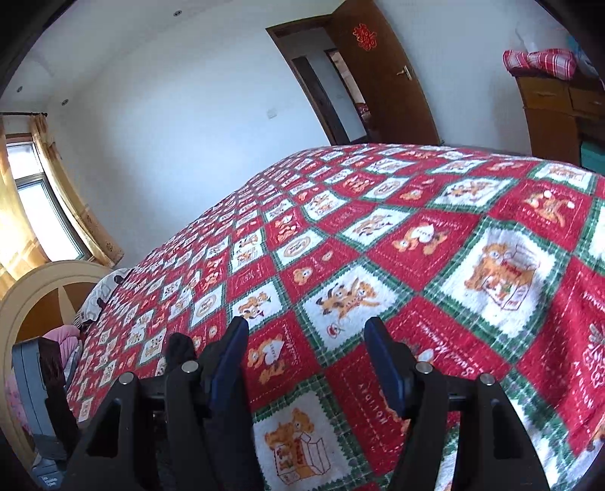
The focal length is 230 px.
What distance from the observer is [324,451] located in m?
0.11

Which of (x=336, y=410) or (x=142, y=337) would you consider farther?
(x=142, y=337)

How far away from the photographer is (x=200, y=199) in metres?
2.15

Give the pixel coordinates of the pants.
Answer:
(180, 349)

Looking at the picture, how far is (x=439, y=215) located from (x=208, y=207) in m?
2.34

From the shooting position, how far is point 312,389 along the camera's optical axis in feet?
0.51

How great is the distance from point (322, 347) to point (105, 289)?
4.782 ft

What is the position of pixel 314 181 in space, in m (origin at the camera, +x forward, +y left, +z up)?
(0.671, -0.029, 0.235)

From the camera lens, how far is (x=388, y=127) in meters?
2.36

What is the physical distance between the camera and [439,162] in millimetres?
359

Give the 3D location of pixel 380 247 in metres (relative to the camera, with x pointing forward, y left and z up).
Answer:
(0.242, -0.081, 0.014)

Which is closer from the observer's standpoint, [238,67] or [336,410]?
[336,410]

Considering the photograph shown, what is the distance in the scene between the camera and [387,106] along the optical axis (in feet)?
6.91

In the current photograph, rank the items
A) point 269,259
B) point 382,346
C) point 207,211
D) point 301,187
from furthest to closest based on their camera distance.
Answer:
point 207,211
point 301,187
point 269,259
point 382,346

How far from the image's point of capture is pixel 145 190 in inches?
75.37

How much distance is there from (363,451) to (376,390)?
4.2cm

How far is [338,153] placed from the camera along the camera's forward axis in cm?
83.0

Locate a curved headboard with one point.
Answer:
[45,298]

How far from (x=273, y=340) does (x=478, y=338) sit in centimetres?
18.6

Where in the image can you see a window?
(34,200)
